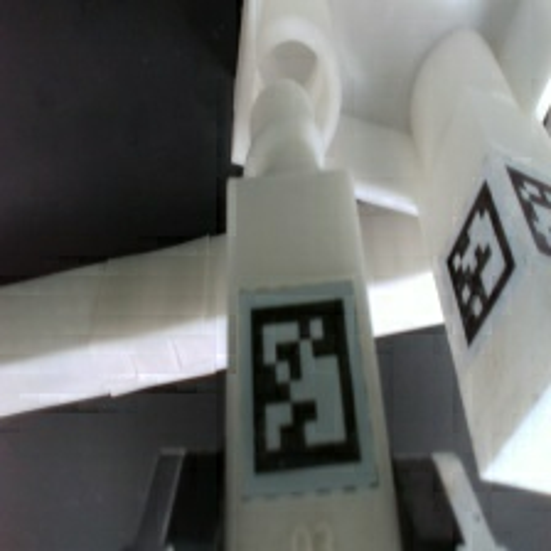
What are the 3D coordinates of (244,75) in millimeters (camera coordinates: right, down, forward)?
(-12, -37, 129)

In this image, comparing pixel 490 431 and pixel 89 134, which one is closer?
pixel 490 431

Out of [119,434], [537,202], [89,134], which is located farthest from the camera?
[119,434]

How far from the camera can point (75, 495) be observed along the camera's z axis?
0.931ft

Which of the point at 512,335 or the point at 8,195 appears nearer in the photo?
the point at 512,335

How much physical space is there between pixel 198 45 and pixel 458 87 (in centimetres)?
9.5

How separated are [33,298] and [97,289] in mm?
33

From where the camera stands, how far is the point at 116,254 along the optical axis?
0.189m

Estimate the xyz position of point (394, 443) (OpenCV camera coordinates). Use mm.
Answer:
(80, 68, 270)

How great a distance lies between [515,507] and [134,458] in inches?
11.80

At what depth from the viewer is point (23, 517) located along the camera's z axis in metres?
0.296

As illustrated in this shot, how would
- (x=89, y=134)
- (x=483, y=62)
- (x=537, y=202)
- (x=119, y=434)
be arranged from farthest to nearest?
(x=119, y=434), (x=89, y=134), (x=483, y=62), (x=537, y=202)

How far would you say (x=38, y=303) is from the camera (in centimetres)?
18.6

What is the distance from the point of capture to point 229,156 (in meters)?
0.169

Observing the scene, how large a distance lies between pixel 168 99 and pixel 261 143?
0.248 feet

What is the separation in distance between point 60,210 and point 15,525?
8.07 inches

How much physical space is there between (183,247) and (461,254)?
0.400ft

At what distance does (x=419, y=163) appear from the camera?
0.151m

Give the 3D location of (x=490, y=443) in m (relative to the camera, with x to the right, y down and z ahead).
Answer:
(0.055, 0.026, 0.102)

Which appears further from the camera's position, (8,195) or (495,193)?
(8,195)

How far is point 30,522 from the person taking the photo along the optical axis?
0.299m

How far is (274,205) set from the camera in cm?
8.6

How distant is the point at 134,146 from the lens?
0.165m
